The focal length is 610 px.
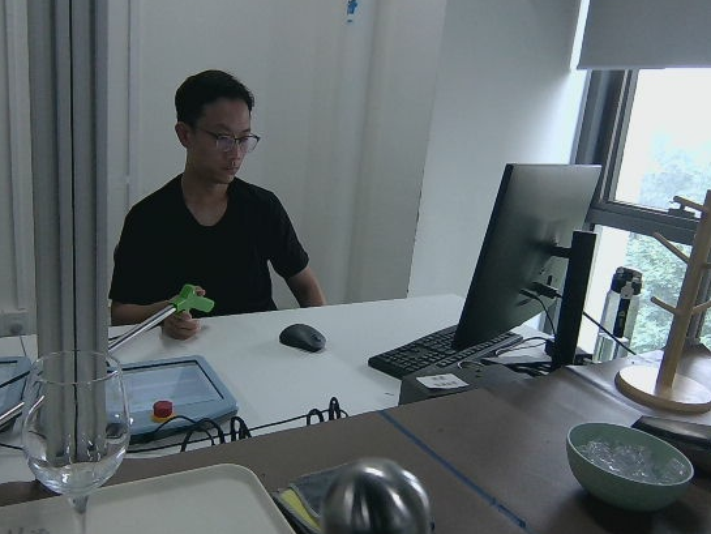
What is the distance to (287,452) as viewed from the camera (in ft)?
2.359

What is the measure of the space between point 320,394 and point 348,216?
67.70 inches

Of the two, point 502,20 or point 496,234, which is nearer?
point 496,234

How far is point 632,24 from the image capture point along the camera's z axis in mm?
2468

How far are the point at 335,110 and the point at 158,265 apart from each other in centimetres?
147.2

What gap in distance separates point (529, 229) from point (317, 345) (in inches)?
20.00

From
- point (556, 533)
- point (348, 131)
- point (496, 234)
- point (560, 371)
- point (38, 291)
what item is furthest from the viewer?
point (348, 131)

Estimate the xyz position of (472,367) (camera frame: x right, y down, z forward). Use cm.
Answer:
(22.0, 18.9, 114.5)

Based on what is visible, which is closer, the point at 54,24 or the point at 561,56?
the point at 54,24

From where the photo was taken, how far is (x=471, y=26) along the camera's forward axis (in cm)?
238.2

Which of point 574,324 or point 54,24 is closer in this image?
point 54,24

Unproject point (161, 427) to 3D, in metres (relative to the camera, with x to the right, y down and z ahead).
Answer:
(-0.283, 0.234, 0.869)

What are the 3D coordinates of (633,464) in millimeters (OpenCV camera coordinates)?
(323, 229, 713)

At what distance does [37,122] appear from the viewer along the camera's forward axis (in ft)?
1.668

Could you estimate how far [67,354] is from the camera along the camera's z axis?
0.464 metres

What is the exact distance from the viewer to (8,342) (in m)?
1.185

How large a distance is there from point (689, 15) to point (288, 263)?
1.760 metres

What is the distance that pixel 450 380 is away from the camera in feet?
3.523

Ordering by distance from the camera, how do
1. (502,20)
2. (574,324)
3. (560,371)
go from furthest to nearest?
(502,20), (574,324), (560,371)

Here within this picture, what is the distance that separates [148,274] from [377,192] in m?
1.290

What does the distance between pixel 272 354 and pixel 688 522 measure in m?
0.805

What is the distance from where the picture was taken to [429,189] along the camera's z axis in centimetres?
246.4

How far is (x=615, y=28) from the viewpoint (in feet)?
8.307
